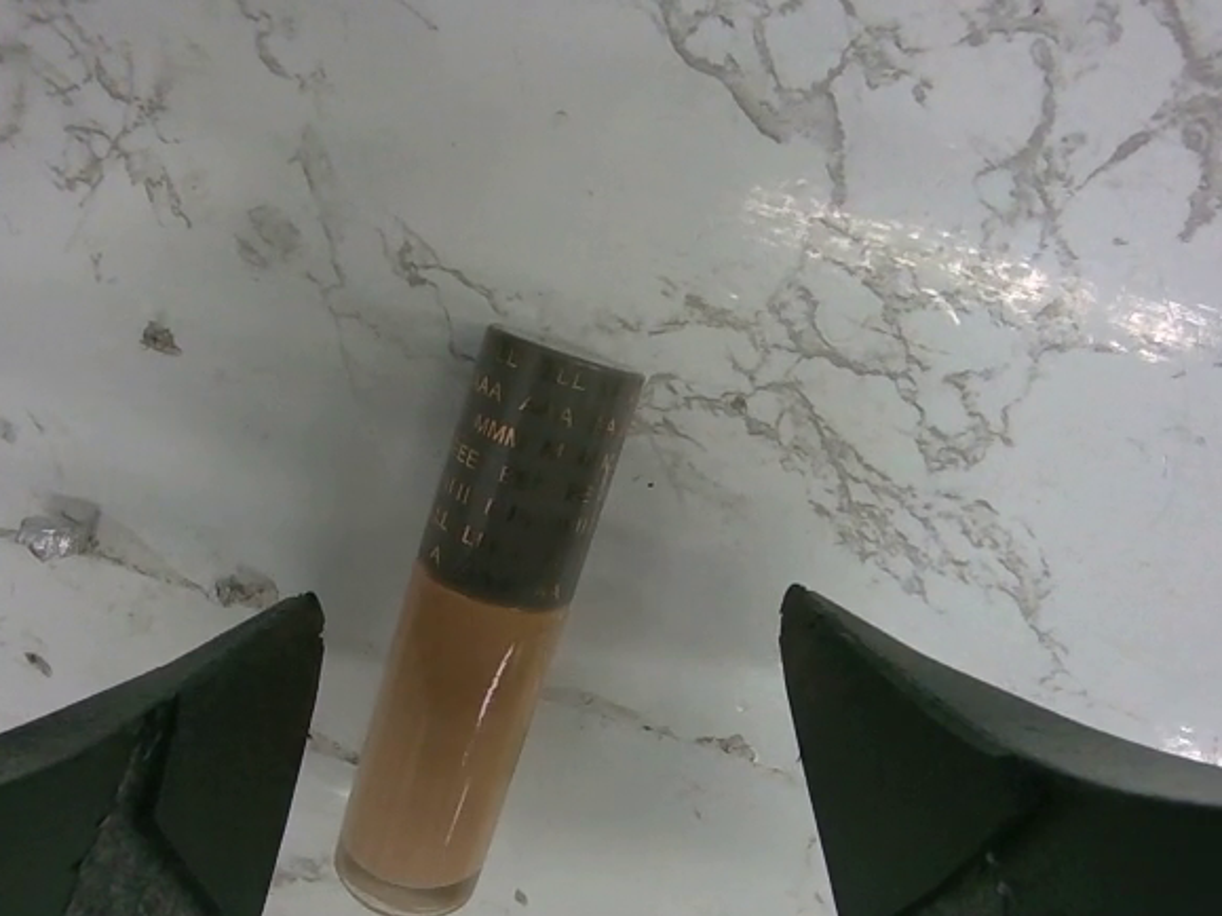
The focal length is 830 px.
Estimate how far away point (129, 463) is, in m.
0.18
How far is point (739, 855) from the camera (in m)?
0.19
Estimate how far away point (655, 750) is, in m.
0.18
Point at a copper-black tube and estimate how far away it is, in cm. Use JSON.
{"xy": [480, 676], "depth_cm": 15.1}
